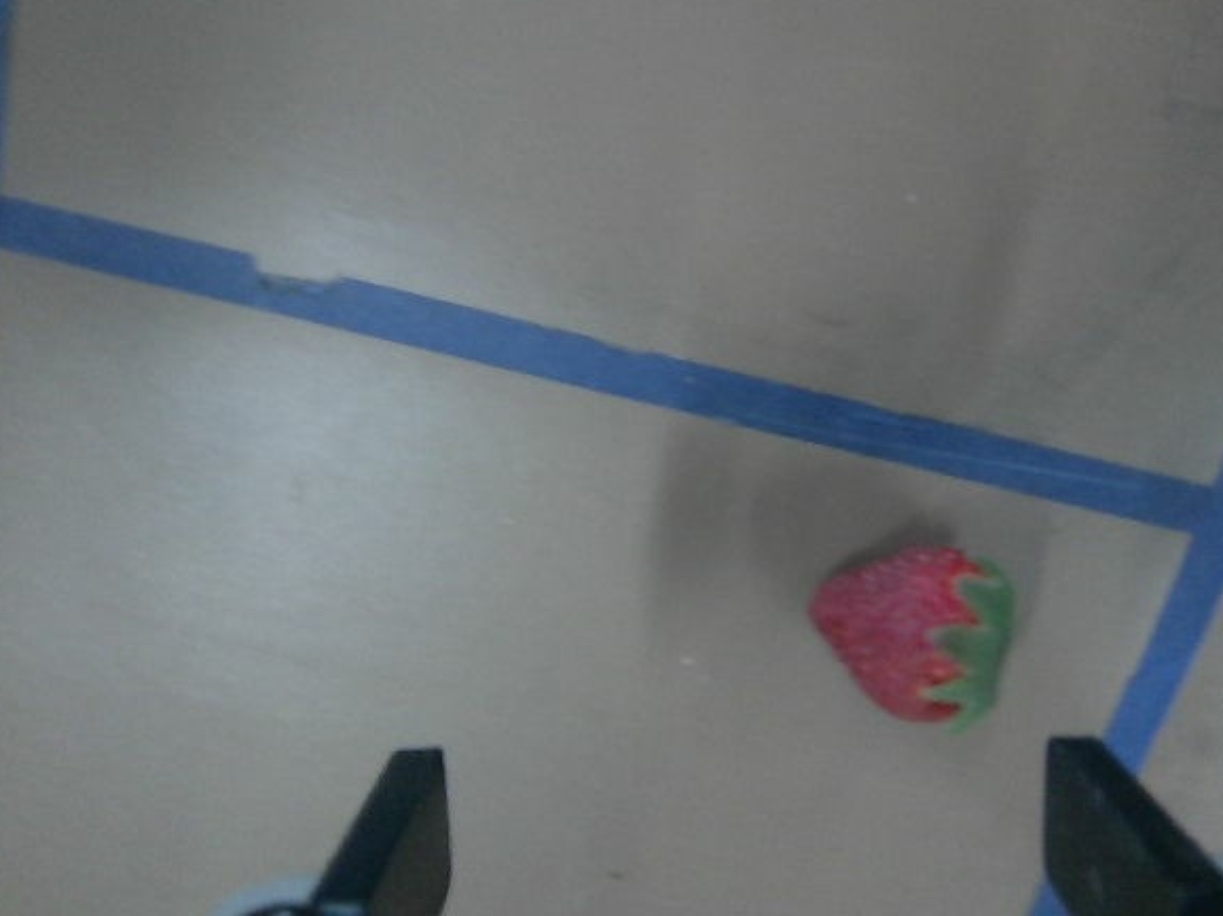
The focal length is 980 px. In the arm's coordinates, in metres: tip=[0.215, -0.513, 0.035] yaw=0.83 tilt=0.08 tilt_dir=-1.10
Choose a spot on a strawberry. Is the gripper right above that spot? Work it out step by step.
Strawberry: pixel (913, 620)
Where the gripper would land: (732, 664)
Error right in the image ~ 0.031 m
Error up in the image ~ 0.019 m
Image right, in the arm's axes = (cos(yaw), sin(yaw)) = (cos(0.83), sin(0.83)) = (0.675, 0.738)
Image up, in the arm's axes = (-sin(yaw), cos(yaw)) = (-0.738, 0.675)
Move = error right * image right + error up * image up = 0.031 * (0.675, 0.738) + 0.019 * (-0.738, 0.675) = (0.007, 0.036) m
New position = tip + move = (0.215, -0.513) + (0.007, 0.036) = (0.222, -0.477) m
Length of the move = sqrt(0.007**2 + 0.036**2) = 0.037 m
Lined up (within 0.02 m)? 0.037 >= 0.02, so no
